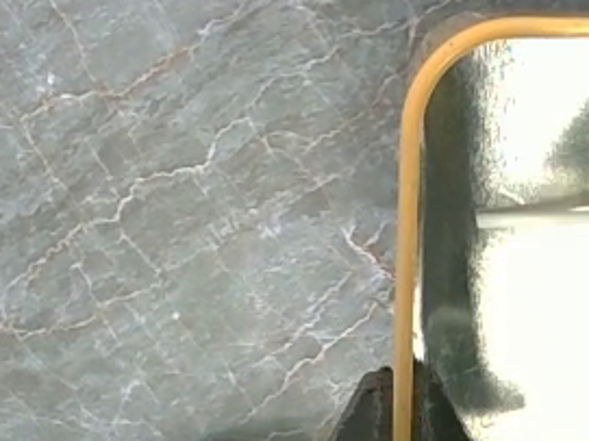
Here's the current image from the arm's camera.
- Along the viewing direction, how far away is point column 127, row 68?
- Estimated at 203mm.
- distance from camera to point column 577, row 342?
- 162mm or so.
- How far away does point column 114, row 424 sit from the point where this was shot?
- About 229mm from the camera.
